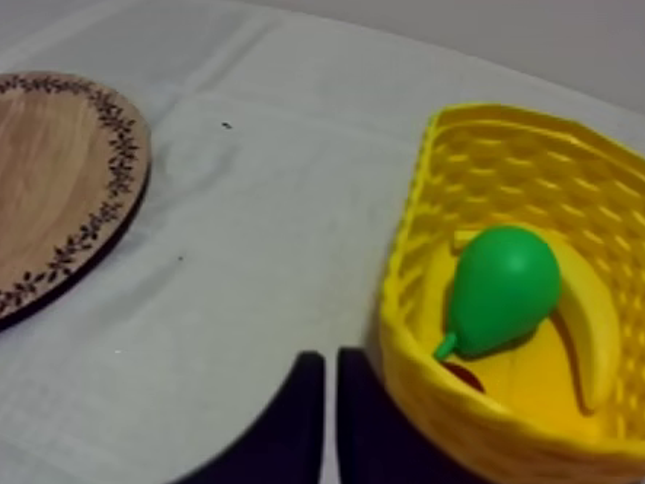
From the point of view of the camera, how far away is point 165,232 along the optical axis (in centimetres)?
36.7

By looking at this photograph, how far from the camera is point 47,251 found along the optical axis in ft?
1.084

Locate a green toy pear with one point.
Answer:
(504, 287)

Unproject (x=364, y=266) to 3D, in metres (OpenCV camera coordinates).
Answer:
(0.027, 0.016, 0.367)

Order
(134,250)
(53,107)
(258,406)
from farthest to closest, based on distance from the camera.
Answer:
(53,107)
(134,250)
(258,406)

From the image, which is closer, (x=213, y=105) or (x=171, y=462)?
(x=171, y=462)

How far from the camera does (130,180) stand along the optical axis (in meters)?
0.382

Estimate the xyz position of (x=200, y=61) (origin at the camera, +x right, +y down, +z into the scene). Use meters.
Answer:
(-0.121, -0.176, 0.529)

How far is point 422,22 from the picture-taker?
2.004ft

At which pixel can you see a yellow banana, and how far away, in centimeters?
(588,328), 31.6 centimeters

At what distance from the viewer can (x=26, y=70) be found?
495 millimetres

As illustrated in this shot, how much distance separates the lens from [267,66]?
537 mm

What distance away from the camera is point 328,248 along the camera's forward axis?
374 millimetres

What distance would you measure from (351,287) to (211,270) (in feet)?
0.289

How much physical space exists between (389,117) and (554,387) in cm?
28.1

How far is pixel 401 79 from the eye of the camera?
548 millimetres

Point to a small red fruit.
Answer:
[466,376]

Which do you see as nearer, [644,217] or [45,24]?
[644,217]

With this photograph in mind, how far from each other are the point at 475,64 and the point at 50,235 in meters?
0.475

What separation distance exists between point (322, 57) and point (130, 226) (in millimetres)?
293
